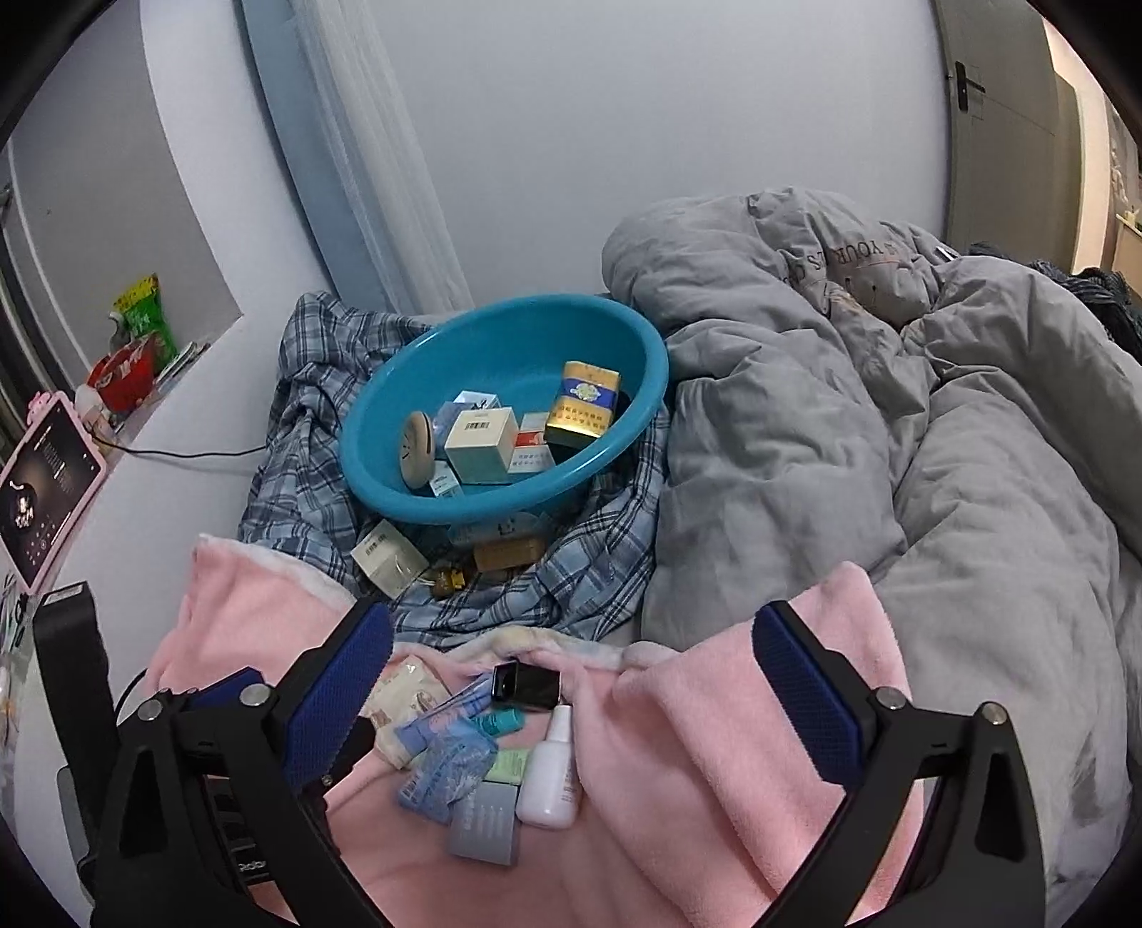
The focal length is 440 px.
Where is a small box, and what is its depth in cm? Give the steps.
Position in the image: (482, 440)
Endpoints: (445, 445), (514, 445)
Size in the image = 514 - 445 = 69 px
Real size: about 6.9 cm
Depth = focal length * real size / size in the image = 440 * 6.9 / 69 = 44.0 cm
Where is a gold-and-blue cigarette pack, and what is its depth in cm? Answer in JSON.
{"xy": [580, 417], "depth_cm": 36.4}
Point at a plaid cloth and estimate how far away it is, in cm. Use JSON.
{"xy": [589, 581], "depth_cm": 34.1}
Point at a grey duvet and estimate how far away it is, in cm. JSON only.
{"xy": [901, 407], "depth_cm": 33.4}
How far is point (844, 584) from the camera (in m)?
0.195
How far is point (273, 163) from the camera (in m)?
0.631
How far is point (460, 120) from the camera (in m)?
1.046
